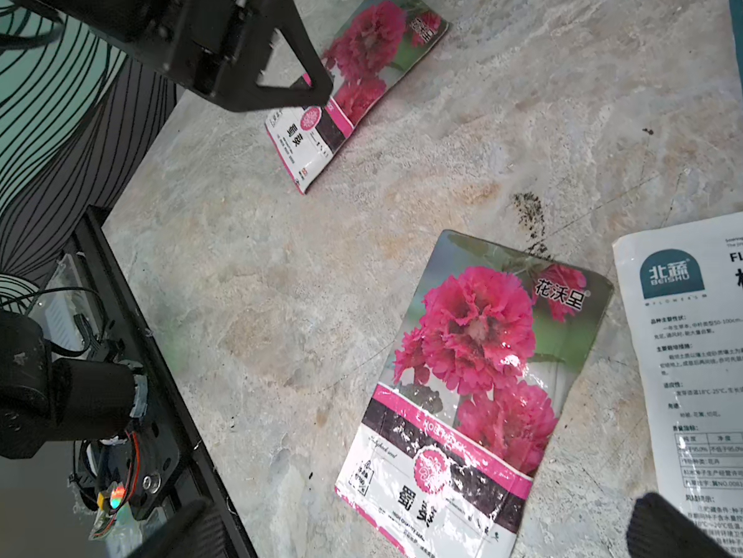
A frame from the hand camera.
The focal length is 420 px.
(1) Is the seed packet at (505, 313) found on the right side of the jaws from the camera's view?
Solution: Yes
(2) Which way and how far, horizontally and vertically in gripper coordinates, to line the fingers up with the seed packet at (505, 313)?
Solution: 52 mm to the right; 38 mm down
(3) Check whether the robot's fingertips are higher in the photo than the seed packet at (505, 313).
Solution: No
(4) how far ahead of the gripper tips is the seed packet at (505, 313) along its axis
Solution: 150 mm
